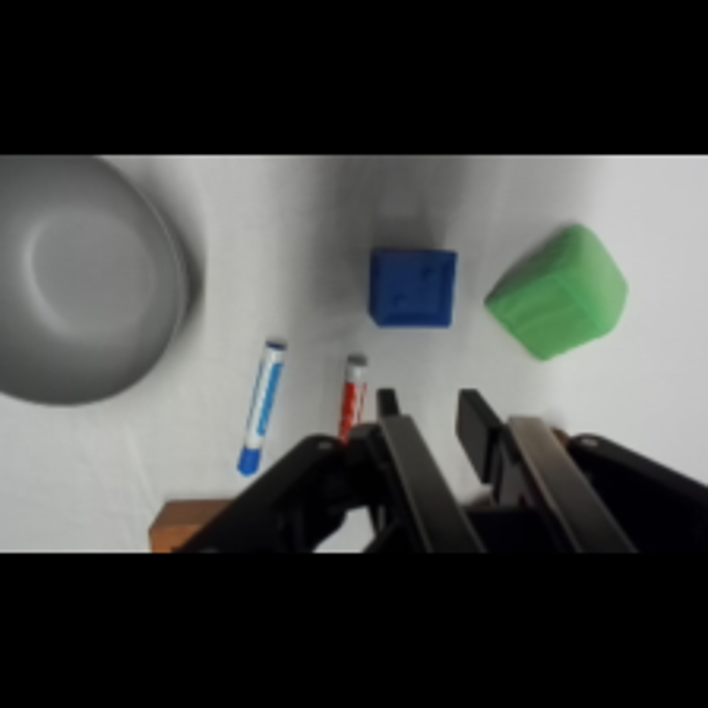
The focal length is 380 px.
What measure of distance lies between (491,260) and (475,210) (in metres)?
0.045

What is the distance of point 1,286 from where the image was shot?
29.9 centimetres

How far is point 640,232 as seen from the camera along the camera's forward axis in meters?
0.335

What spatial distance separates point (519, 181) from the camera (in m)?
0.317

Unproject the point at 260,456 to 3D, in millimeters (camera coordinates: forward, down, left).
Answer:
(363, 93, 90)

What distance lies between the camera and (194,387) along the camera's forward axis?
13.46 inches

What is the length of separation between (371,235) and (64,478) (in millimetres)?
358

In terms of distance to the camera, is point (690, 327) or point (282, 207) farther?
point (690, 327)

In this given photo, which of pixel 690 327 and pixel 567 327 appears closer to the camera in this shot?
pixel 567 327

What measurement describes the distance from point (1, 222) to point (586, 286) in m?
0.451

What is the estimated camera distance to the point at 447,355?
0.351 metres

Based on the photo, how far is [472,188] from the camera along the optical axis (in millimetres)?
316

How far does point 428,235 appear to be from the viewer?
1.059ft

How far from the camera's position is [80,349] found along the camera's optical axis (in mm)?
317

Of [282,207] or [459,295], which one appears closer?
[282,207]

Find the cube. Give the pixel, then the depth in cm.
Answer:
(412, 289), 28.4 cm

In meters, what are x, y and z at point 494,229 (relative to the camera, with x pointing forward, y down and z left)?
(0.326, -0.111, -0.119)

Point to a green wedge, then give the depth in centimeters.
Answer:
(557, 292), 30.5 centimeters

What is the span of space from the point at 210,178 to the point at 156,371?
0.553 ft
